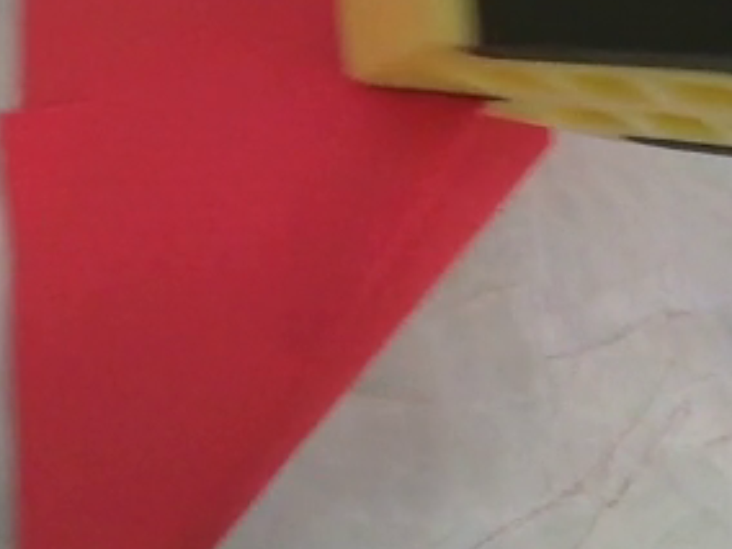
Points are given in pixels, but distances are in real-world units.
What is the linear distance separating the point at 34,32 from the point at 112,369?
0.189 ft

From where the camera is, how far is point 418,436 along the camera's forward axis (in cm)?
16.8

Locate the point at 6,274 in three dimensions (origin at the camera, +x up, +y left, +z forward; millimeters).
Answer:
(0, 55, 150)

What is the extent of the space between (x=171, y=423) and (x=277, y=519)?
0.02 metres

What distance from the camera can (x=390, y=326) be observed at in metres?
0.17

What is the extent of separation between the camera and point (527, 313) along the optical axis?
0.596 ft

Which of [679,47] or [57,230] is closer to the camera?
[679,47]

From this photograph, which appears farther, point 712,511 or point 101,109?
point 712,511

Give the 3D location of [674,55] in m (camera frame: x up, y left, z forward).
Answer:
(0.018, -0.025, 0.085)

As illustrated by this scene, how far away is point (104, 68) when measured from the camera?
16.3 centimetres

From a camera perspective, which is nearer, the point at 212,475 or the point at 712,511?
the point at 212,475

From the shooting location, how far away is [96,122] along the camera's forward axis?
16.0 centimetres

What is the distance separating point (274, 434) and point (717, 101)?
0.09m

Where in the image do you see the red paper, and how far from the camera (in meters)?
(163, 338), 0.155 meters

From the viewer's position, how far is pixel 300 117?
0.539 feet

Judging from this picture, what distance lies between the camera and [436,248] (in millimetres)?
174

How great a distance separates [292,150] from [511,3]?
73 mm

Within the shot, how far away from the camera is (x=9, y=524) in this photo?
14.2 cm
